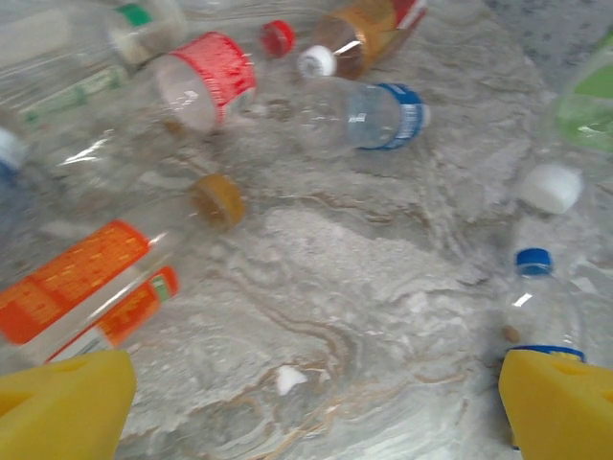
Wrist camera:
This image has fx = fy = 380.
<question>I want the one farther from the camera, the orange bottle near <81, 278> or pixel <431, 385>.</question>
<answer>Pixel <431, 385></answer>
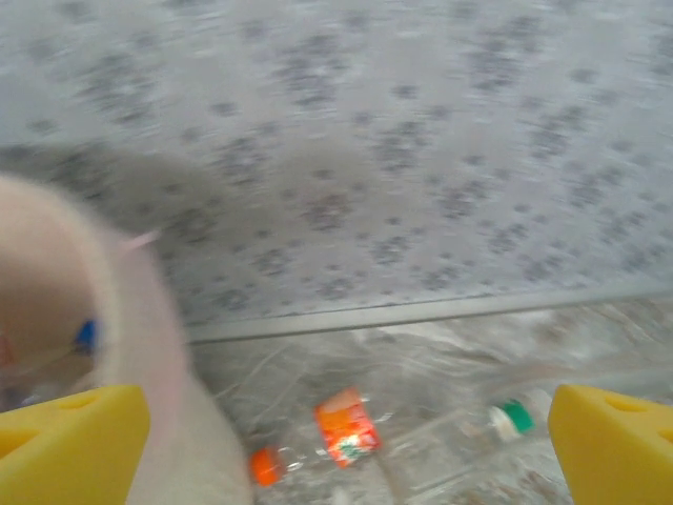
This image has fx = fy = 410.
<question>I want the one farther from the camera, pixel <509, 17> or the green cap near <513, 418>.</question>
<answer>The green cap near <513, 418></answer>
